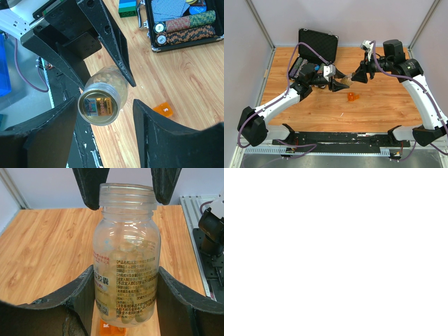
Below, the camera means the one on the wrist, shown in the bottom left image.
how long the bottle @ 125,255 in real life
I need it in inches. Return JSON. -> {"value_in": 3.8}
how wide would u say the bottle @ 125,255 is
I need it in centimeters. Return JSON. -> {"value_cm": 4.5}
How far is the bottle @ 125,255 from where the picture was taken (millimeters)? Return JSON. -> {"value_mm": 103}
